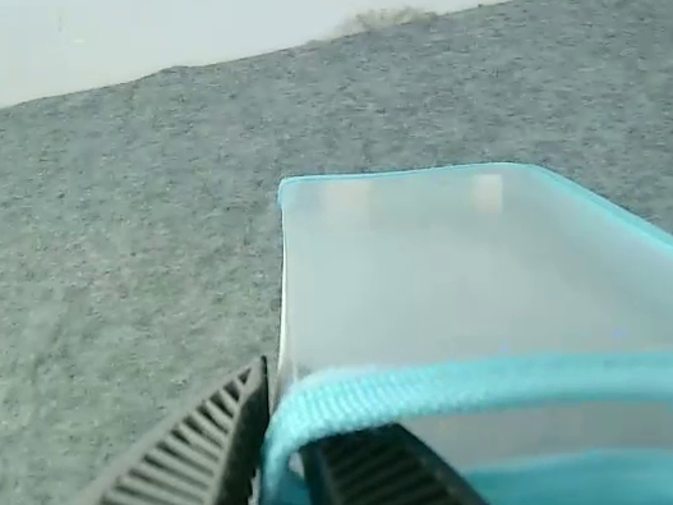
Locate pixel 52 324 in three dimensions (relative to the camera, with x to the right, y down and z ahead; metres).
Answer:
(-0.139, 0.035, 0.283)

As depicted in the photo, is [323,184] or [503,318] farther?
[323,184]

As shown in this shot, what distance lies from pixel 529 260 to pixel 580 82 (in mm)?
165

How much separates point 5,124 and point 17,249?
0.155m

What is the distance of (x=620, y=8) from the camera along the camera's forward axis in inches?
15.80

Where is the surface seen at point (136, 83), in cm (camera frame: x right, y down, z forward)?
(-15.2, -12.7, 44.2)

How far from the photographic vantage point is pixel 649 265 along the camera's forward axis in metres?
0.228

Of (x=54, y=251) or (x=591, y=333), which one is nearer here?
(x=591, y=333)

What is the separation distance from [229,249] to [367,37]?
0.219m

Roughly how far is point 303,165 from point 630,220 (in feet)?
0.568

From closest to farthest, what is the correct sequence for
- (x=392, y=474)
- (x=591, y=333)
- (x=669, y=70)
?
(x=392, y=474) < (x=591, y=333) < (x=669, y=70)

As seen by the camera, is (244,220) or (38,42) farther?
(38,42)

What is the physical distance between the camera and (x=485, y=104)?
1.151 feet

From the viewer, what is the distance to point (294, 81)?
0.406 m

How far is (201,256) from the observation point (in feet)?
0.978

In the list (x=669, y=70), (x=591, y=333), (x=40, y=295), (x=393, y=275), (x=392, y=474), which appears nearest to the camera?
(x=392, y=474)

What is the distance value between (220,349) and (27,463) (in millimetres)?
88

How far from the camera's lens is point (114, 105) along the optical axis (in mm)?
425

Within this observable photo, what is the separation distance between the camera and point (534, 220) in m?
0.255

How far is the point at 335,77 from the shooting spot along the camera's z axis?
401 mm

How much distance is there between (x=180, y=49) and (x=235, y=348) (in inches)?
10.87

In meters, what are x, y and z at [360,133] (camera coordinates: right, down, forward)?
(0.015, -0.071, 0.350)

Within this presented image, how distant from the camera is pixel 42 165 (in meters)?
0.387
